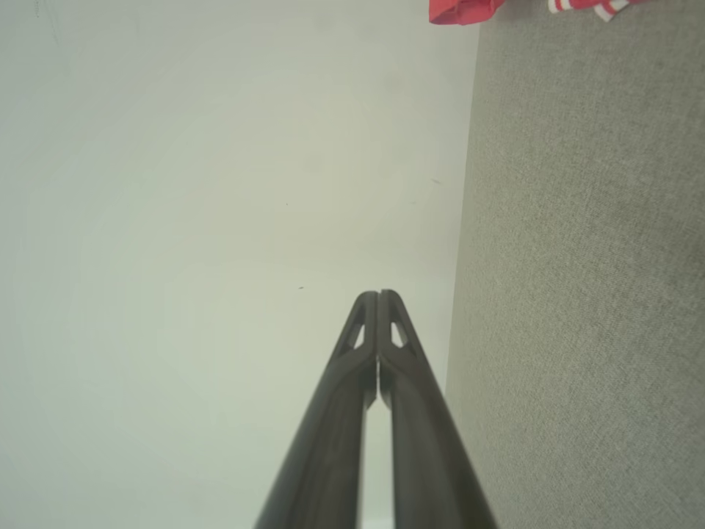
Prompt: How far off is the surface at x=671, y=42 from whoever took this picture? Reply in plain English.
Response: The image puts the surface at x=671, y=42 at a depth of 13.3 cm.

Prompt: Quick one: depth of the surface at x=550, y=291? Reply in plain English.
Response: The range from the camera to the surface at x=550, y=291 is 22.4 cm.

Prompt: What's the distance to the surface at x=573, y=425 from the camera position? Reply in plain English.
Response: In camera coordinates, the surface at x=573, y=425 has a depth of 19.8 cm.

